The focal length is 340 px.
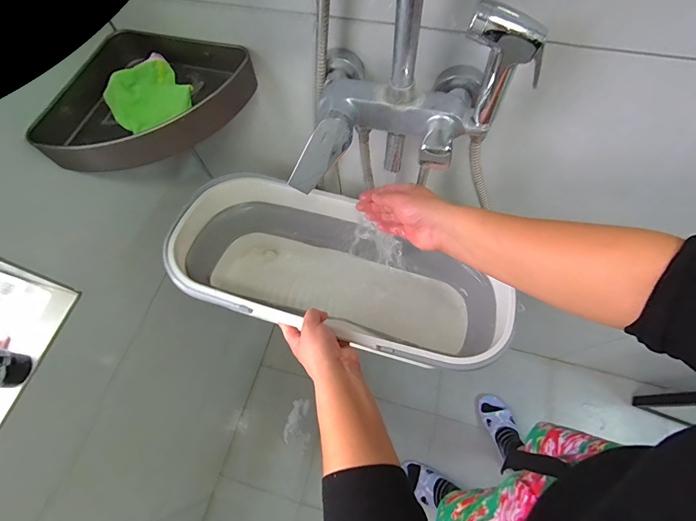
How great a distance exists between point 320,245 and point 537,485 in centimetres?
51.9

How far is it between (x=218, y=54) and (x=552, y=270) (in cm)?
51.0

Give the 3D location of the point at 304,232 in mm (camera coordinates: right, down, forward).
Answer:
(-90, -57, 703)

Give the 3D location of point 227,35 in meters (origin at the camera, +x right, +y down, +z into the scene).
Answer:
(-0.159, -0.298, 0.455)

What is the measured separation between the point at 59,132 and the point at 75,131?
17 millimetres

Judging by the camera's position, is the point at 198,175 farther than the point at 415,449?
No

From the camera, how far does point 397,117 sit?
1.347ft

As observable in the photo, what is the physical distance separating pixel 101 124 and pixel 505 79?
50.9 cm

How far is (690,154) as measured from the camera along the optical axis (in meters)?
0.441

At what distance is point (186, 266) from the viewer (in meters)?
0.600

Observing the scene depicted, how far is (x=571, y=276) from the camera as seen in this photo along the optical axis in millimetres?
336

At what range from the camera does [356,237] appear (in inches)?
24.24

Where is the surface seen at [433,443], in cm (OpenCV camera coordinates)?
(32.4, 69.4, 130.1)

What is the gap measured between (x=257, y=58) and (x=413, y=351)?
459 mm

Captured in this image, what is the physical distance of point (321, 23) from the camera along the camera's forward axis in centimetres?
37.2

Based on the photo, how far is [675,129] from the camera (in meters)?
0.415

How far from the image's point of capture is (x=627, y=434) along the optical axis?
4.172ft

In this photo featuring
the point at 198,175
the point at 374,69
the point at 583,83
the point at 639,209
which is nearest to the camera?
the point at 583,83

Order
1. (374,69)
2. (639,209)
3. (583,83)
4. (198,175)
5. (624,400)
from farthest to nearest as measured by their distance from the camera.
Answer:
1. (624,400)
2. (198,175)
3. (639,209)
4. (374,69)
5. (583,83)

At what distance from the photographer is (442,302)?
669mm

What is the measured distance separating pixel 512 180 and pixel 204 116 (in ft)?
1.512

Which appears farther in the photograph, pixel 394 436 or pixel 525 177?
pixel 394 436

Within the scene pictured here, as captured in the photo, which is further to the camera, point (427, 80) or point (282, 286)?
point (282, 286)
